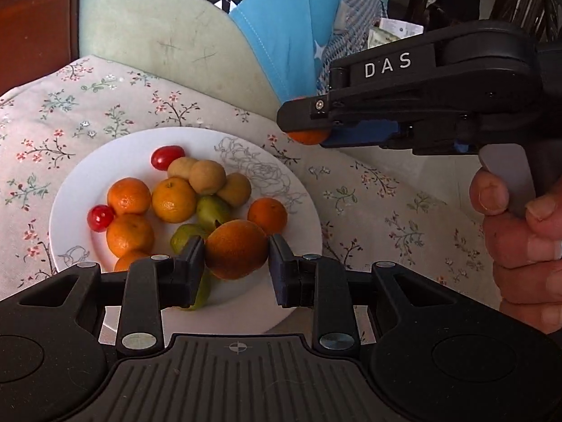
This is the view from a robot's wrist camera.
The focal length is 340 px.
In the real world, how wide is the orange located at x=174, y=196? 1.3in
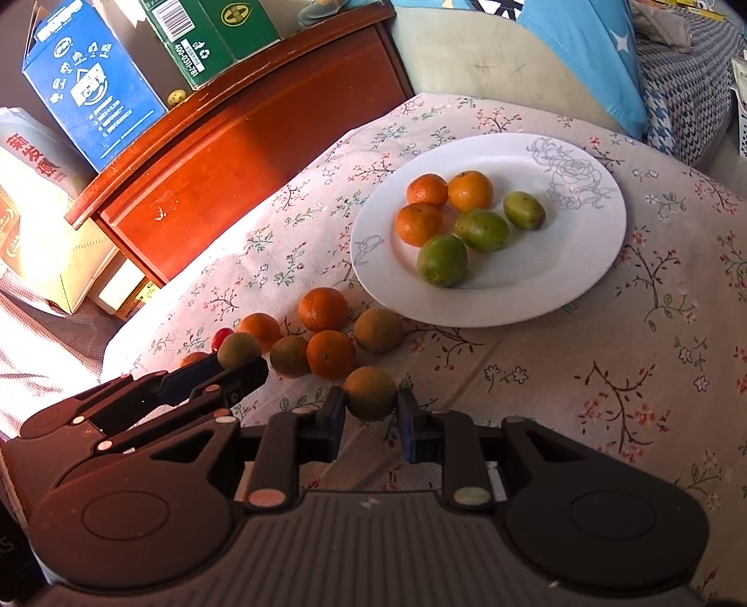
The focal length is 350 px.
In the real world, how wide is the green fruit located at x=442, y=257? 1.2in
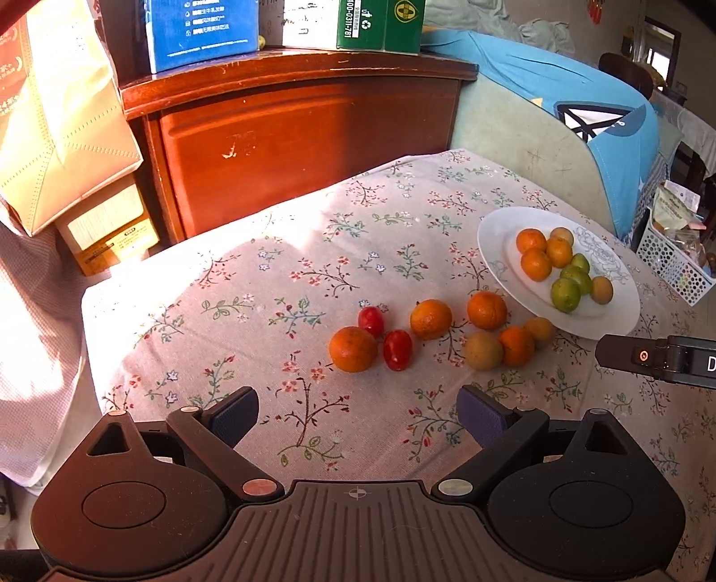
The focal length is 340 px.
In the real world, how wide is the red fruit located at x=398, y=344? 0.7in
